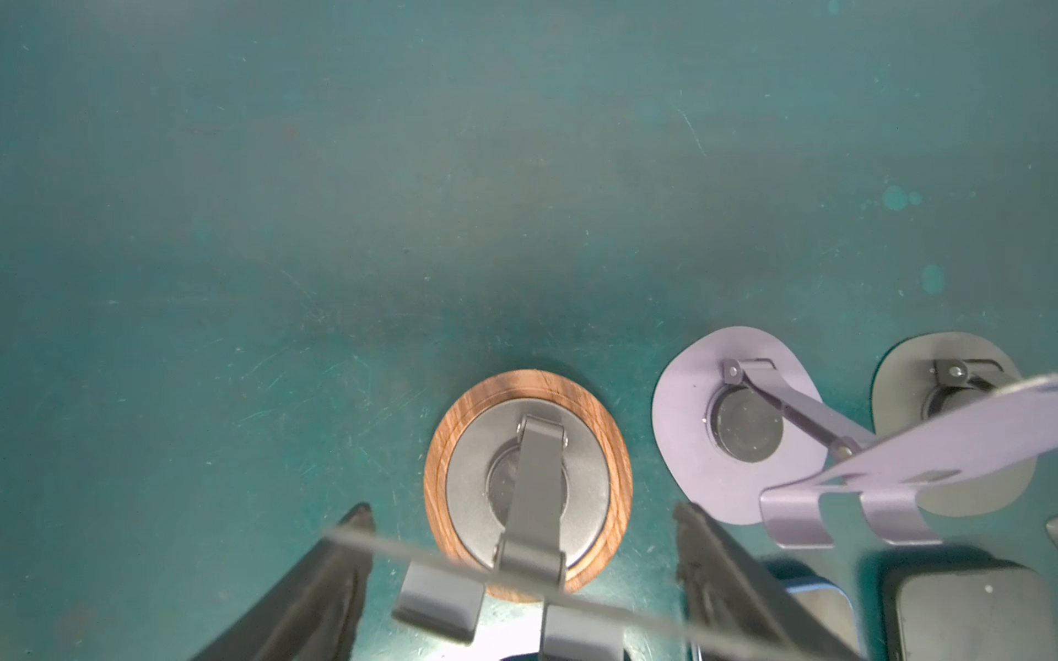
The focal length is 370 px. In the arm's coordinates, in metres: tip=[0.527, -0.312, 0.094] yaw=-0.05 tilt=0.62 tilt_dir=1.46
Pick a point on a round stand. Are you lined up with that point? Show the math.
Round stand: pixel (733, 450)
Where the gripper would land if it went straight down: (513, 466)
Offset right in the image ≈ 0.104 m
Offset up in the image ≈ 0.004 m
Image right, in the arm's axes = (cos(yaw), sin(yaw)) = (cos(-0.05), sin(-0.05)) = (0.999, -0.050)
Image up, in the arm's axes = (-sin(yaw), cos(yaw)) = (0.050, 0.999)
Move = offset right × image right + offset up × image up = 0.104 × (0.999, -0.050) + 0.004 × (0.050, 0.999) = (0.104, -0.001) m
Goal = tip + move = (0.527, -0.312) + (0.104, -0.001) = (0.631, -0.313) m
Distance to move = √(0.104² + (-0.001)²) = 0.104 m
Lined up (within 0.02 m)? 0.104 ≥ 0.02, so no
